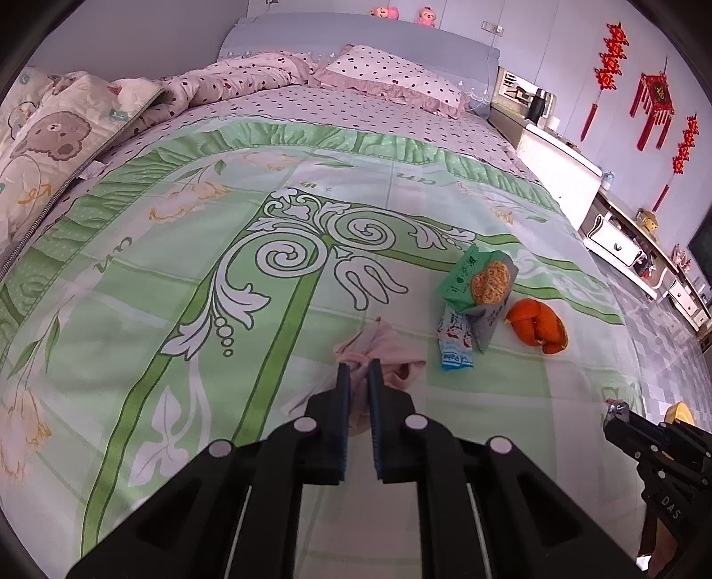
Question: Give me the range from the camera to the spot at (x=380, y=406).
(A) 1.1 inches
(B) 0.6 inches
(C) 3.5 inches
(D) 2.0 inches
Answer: C

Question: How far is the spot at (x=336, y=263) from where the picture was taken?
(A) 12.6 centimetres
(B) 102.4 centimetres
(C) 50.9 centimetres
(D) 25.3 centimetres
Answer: D

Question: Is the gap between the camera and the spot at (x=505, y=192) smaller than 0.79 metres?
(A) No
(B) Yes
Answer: B

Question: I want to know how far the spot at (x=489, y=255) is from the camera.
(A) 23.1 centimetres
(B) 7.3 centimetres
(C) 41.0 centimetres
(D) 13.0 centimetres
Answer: A

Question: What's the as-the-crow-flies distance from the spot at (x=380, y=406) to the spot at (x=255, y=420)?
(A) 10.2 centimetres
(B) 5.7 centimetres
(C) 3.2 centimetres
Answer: A

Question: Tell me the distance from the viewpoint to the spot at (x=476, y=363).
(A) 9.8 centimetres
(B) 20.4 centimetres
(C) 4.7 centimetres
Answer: B

